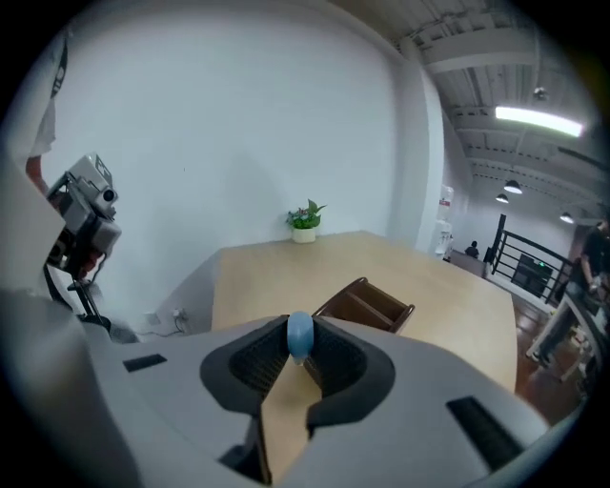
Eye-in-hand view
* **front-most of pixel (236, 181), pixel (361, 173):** Pixel (236, 181)
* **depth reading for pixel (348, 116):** 28.0 in
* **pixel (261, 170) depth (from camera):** 24.8 in
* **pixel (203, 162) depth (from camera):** 19.7 in
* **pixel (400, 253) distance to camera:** 26.8 in
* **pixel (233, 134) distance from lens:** 20.2 in
